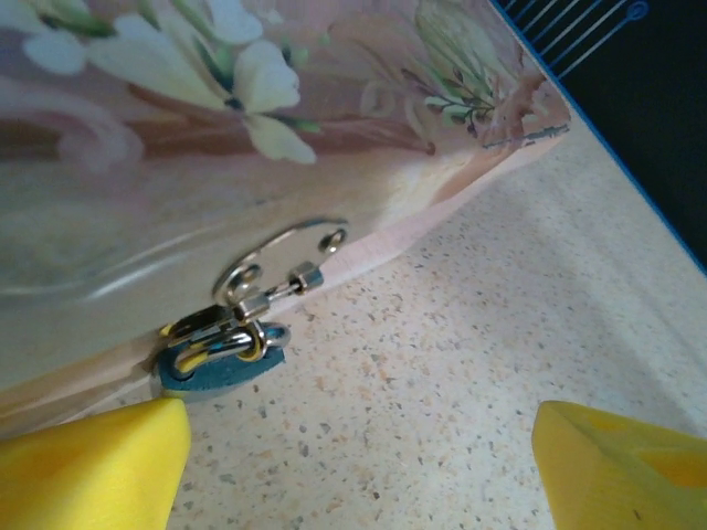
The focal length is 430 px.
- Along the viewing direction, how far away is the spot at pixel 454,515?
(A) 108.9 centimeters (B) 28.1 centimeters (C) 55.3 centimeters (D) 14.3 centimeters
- D
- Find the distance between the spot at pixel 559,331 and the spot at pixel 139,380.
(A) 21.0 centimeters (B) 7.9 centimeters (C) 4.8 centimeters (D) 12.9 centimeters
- A
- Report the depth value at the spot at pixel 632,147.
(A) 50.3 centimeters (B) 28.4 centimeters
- A
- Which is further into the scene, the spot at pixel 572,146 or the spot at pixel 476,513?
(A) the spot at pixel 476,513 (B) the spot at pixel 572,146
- B
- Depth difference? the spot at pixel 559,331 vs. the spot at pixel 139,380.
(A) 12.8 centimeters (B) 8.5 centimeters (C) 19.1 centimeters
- A
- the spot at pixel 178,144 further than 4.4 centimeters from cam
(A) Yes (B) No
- A
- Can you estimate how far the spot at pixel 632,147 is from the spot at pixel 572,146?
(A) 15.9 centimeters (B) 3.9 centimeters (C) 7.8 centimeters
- A
